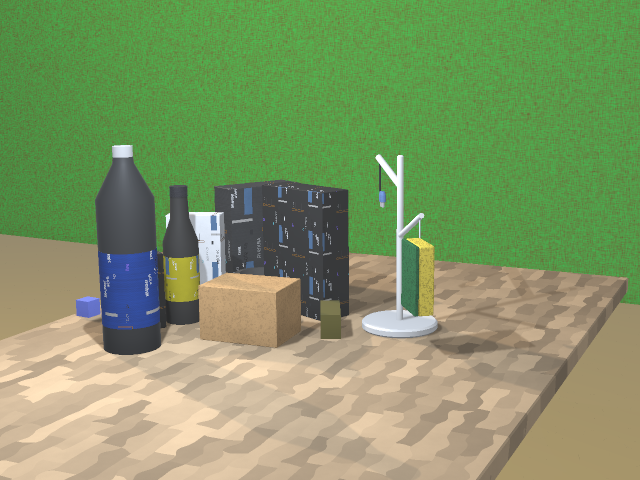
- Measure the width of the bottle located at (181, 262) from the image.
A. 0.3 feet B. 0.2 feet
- B
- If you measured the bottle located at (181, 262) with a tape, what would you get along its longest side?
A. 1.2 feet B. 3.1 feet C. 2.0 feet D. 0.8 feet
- D
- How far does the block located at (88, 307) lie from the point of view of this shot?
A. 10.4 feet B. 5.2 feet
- B
